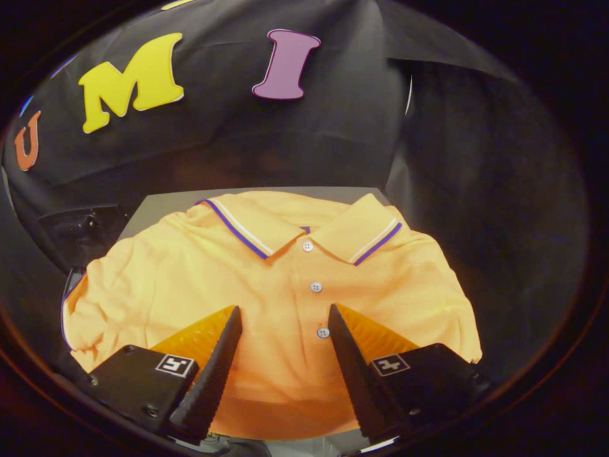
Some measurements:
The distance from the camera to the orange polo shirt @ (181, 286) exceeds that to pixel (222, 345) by 5.0 centimetres.
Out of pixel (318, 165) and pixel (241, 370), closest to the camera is pixel (241, 370).
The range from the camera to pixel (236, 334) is 10.7 centimetres.
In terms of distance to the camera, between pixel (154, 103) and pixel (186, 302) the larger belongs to pixel (154, 103).
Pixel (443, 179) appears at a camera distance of 38.6 centimetres.
